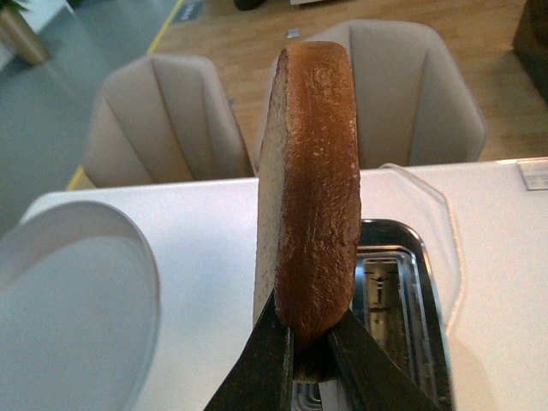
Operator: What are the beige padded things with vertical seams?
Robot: Chairs
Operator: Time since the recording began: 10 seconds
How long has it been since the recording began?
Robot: It has been 10 seconds since the recording began.
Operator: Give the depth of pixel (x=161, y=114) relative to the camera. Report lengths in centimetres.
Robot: 93.3 cm
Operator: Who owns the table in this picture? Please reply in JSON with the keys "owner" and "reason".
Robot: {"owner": null, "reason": "The photo doesn't show who owns the table."}
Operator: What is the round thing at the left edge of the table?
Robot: It looks like a white plate.
